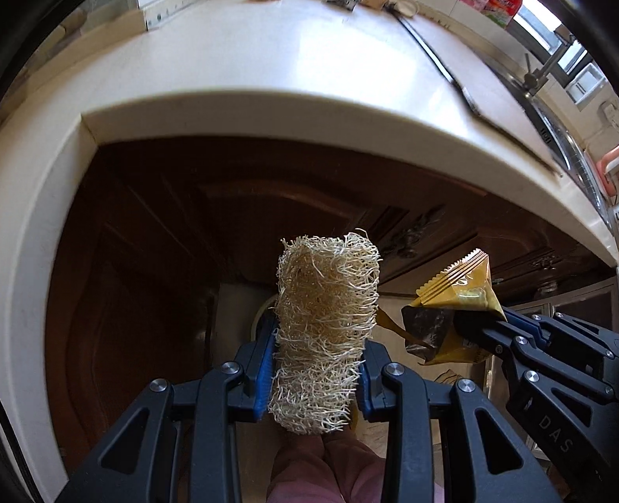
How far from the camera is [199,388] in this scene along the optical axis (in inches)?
2.58

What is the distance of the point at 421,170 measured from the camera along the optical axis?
0.168 meters

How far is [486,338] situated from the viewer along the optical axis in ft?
0.305

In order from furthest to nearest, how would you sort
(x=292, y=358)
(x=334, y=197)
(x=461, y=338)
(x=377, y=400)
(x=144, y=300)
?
(x=144, y=300) > (x=334, y=197) > (x=461, y=338) > (x=292, y=358) > (x=377, y=400)

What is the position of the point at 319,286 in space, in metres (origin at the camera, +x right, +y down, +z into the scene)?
(0.004, 0.013, 0.088)

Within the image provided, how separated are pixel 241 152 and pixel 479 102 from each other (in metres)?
0.211

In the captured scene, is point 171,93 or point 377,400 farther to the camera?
point 171,93

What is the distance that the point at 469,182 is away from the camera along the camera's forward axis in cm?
16.1

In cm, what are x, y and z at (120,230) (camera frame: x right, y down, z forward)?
(-21.3, -2.6, 21.1)

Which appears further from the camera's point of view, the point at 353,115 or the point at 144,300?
the point at 144,300

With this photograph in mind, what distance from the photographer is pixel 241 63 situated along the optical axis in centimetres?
12.0

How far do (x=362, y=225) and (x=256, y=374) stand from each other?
8.97 inches

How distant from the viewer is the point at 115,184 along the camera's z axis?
0.183m

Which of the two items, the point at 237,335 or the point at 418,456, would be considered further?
the point at 237,335

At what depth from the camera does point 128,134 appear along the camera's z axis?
12.6 cm

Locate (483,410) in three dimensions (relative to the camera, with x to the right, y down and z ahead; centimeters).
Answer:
(5.4, 4.8, 4.8)

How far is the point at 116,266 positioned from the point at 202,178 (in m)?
0.145

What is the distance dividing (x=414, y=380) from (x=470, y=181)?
6.54 inches

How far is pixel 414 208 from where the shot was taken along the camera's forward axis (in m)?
0.221

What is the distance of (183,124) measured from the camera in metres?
0.127

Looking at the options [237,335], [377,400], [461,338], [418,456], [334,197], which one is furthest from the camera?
[237,335]

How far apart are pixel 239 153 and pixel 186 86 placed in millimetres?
74

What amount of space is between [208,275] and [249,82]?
0.593m
